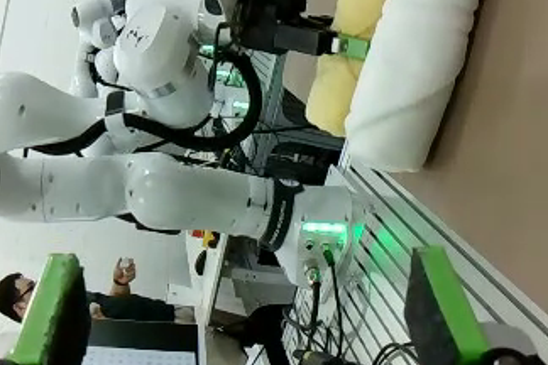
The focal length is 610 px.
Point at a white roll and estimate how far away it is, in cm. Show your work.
Location: (413, 65)
Opposite edges: (374, 38), (460, 68)
Size in the image = sqrt((460 - 374)^2 + (68 - 38)^2) = 91 px
Real size: about 8.1 cm
Depth = focal length * real size / size in the image = 610 * 8.1 / 91 = 54.3 cm
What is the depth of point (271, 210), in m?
1.044
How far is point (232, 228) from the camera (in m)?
1.045
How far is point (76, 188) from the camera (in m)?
0.993
